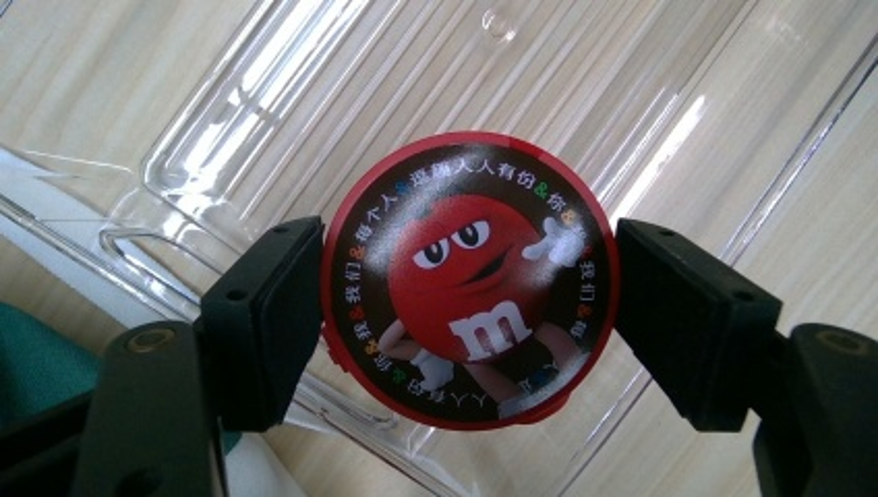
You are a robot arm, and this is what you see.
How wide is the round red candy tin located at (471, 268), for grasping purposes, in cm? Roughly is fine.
Roughly 6 centimetres.
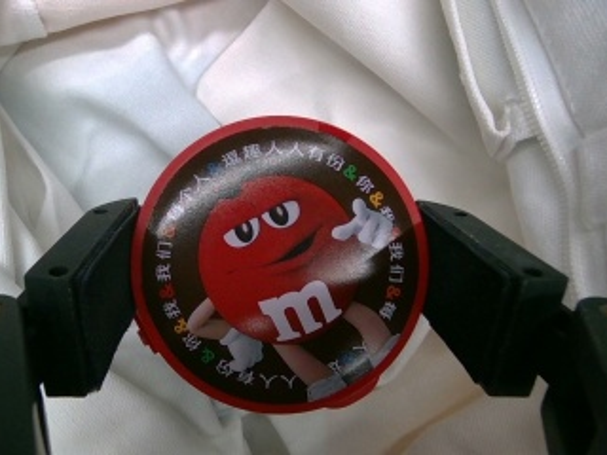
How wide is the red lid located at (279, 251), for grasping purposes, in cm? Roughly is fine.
Roughly 6 centimetres.
